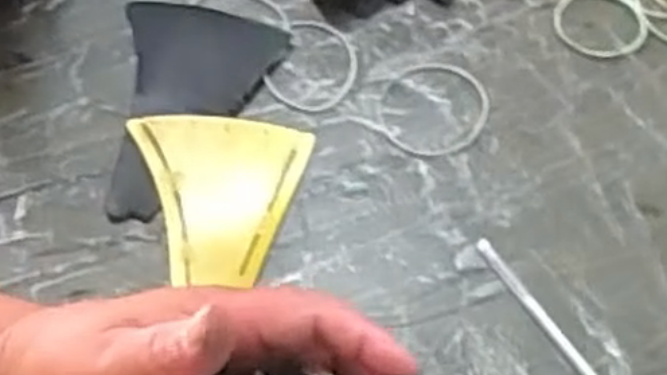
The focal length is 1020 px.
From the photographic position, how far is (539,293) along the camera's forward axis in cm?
45.2

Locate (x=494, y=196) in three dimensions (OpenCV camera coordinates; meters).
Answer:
(0.076, 0.004, 0.475)

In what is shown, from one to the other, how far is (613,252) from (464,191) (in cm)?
7.5

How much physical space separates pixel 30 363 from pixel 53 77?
0.20m

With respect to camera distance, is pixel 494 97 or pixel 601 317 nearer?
pixel 601 317

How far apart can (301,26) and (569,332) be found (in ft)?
0.68

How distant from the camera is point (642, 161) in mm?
480

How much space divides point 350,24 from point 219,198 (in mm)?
119

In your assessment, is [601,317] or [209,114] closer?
[601,317]

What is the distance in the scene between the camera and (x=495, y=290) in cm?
45.2

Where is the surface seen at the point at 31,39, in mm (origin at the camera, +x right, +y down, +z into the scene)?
(-152, -75, 525)

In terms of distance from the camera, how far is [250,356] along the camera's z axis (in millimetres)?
362

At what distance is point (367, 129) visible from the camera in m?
0.50

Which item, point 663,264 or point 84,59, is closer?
point 663,264

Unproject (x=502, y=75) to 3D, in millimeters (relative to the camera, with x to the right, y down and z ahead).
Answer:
(85, -56, 510)

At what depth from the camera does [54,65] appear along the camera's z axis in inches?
20.43

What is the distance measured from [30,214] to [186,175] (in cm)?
7.3

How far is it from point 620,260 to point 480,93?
109 millimetres

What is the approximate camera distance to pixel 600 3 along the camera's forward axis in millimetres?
529

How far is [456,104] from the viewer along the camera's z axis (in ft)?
1.64

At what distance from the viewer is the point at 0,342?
367 mm
